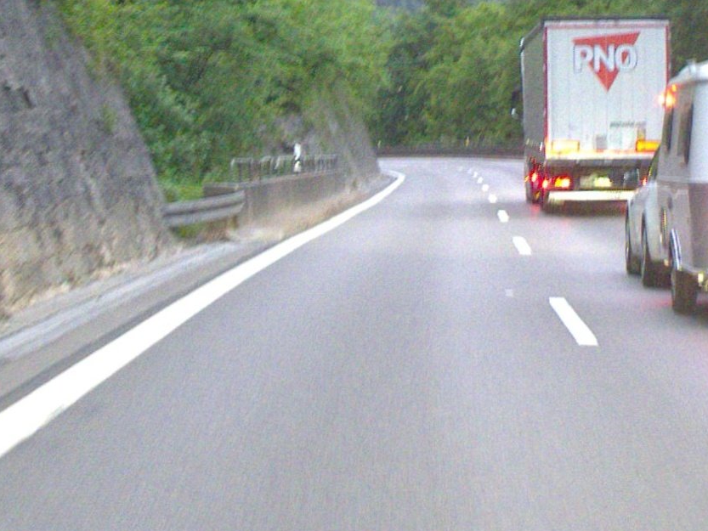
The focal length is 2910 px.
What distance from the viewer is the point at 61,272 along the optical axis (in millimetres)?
26478

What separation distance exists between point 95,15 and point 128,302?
10337 millimetres

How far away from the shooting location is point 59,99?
30533mm

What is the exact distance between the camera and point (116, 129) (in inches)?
1349

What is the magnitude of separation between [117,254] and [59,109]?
166 cm

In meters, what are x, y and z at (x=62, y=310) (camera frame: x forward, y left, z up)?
(24.92, 2.50, -0.38)

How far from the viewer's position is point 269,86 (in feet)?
261

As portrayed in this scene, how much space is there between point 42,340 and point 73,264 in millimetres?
5843

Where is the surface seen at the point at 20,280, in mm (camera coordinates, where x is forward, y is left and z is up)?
(24089, 2754, -128)

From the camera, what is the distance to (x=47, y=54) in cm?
3102

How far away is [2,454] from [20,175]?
12717 millimetres

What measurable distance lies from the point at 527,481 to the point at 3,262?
11.4 meters

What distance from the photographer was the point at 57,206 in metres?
27.6

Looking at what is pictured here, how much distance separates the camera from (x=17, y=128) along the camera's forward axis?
88.5ft

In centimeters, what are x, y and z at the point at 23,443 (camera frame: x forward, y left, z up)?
(1416, 161, -86)

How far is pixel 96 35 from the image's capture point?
3591 centimetres

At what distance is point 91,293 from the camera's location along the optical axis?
27520mm
